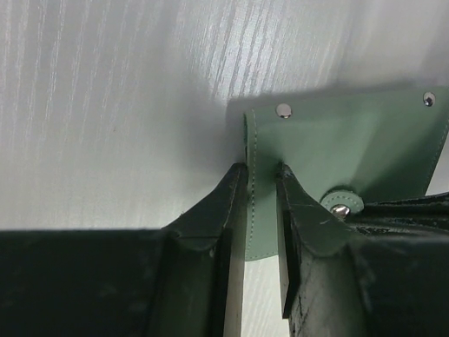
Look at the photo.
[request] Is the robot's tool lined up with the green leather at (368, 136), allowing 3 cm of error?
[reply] No
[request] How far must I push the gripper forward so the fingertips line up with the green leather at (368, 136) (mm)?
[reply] 13
